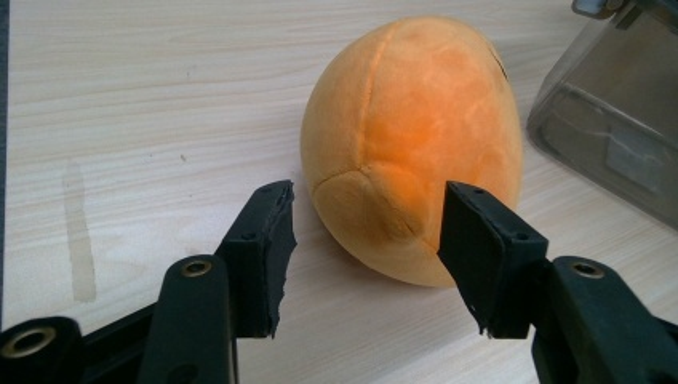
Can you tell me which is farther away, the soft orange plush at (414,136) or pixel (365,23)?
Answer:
Pixel (365,23) sits farther back.
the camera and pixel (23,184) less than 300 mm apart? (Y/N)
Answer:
Y
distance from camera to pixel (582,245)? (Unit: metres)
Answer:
Pixel (582,245) sits about 0.257 m away.
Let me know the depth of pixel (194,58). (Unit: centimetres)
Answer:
That's 27.0 cm.
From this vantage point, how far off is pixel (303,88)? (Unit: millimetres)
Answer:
Estimated at 279 mm.
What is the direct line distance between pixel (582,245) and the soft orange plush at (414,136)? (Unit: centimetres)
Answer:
About 20.8 cm apart.
